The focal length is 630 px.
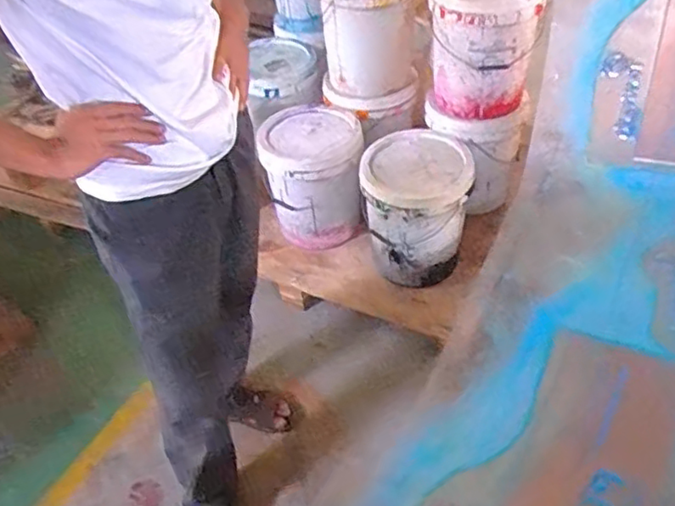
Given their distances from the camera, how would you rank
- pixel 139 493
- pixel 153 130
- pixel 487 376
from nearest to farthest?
pixel 487 376 → pixel 153 130 → pixel 139 493

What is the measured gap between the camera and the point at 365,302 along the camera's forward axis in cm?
187.3

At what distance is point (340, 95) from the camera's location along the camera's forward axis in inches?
75.50

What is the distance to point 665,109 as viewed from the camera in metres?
0.807

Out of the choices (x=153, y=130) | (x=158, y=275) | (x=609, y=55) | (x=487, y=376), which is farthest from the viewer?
(x=158, y=275)

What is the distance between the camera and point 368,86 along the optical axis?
1.902 meters

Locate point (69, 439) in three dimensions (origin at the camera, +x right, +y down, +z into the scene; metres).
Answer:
(-0.736, 0.511, 1.742)

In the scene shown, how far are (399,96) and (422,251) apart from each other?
20.56 inches

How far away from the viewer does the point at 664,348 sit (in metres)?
0.691

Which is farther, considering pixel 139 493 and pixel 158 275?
pixel 139 493

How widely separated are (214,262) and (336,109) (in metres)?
0.878

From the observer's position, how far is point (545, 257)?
0.788 meters

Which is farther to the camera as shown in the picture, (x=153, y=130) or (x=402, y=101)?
(x=402, y=101)

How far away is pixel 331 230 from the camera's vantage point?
1.884m

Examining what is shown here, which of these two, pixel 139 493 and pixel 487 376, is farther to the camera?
pixel 139 493

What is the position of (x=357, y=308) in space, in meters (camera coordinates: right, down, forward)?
(0.061, 0.165, 1.876)

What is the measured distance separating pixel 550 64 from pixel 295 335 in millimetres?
1214

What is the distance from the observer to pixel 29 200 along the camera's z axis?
7.361 ft

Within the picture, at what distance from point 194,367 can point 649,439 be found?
974 millimetres

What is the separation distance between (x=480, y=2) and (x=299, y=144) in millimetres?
594

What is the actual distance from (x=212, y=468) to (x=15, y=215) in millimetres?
1333

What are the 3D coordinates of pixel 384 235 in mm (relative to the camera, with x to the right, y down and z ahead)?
(125, -47, 1694)

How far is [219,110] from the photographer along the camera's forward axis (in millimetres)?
998
